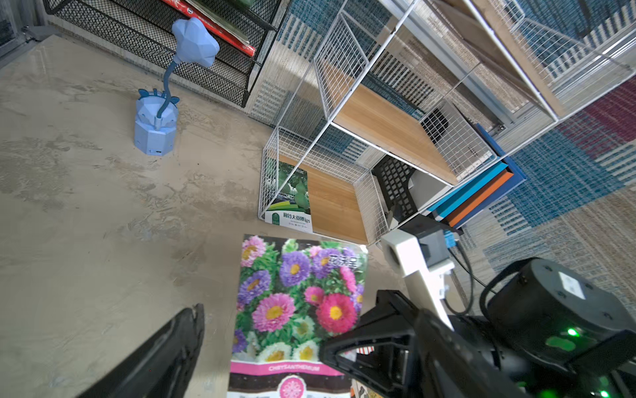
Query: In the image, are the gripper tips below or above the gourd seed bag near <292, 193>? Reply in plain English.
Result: In the image, the gripper tips are below the gourd seed bag near <292, 193>.
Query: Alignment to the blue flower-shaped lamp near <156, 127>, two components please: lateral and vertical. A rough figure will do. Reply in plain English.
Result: Shift it 250 mm to the left and 13 mm up.
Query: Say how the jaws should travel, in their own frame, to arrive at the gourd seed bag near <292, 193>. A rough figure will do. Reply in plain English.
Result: Measured from the fingertips in gripper coordinates, the gourd seed bag near <292, 193> lies 36 mm to the left, 149 mm down and 408 mm forward.
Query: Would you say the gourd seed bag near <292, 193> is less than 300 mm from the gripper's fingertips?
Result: no
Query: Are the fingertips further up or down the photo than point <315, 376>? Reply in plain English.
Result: The fingertips are further up in the photo.
